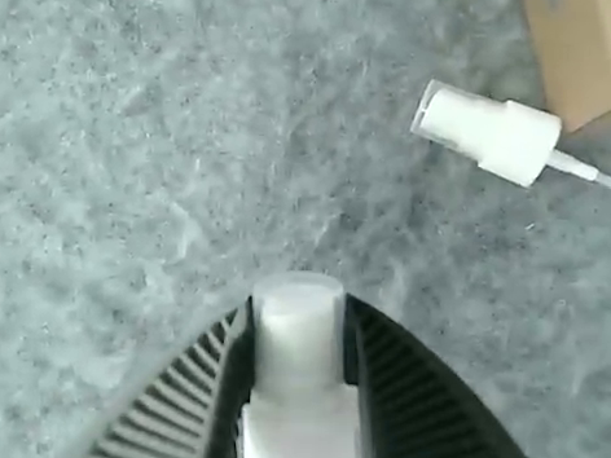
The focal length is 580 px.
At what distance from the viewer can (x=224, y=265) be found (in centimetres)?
18.9

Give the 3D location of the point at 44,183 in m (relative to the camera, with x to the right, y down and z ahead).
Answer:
(-0.086, -0.015, 0.200)

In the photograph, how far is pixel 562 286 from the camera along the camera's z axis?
17.5 cm

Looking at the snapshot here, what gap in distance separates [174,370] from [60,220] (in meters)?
0.111

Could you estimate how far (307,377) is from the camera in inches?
4.96

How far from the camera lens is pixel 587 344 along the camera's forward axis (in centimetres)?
17.3

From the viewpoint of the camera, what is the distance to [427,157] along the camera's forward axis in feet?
0.602

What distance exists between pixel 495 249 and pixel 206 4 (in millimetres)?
122

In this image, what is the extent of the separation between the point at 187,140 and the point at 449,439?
137 millimetres

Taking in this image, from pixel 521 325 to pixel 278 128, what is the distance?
98mm

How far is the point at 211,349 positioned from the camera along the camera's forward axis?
11.3 centimetres

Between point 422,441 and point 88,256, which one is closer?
point 422,441

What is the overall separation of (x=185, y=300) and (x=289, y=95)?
75 mm

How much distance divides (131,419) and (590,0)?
0.137 meters

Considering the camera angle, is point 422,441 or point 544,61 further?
point 544,61

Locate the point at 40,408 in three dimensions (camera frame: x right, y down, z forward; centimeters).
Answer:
(-8.7, 5.9, 19.4)

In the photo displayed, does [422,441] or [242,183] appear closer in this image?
[422,441]

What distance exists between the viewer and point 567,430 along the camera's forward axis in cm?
17.3

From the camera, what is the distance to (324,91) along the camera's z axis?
19.0 centimetres

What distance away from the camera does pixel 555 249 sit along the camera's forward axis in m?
0.176

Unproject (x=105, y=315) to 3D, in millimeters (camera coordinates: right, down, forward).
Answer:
(-65, 28, 193)
